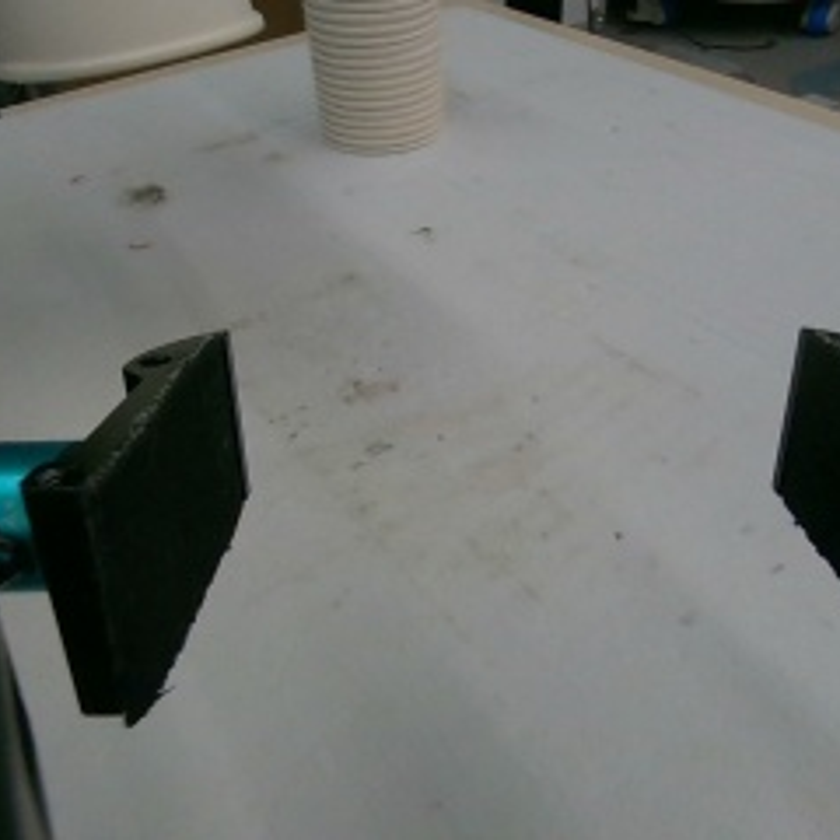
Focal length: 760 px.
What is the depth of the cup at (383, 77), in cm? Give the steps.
Actual size ~ 6.9 cm
Endpoints: (316, 77), (442, 77)
Size in pixels = 442 - 316 = 126 px
Depth = focal length * actual size / size in pixels = 760 * 6.9 / 126 = 41.6 cm
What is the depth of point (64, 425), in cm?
27.0
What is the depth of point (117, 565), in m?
0.075
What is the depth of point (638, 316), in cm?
30.4
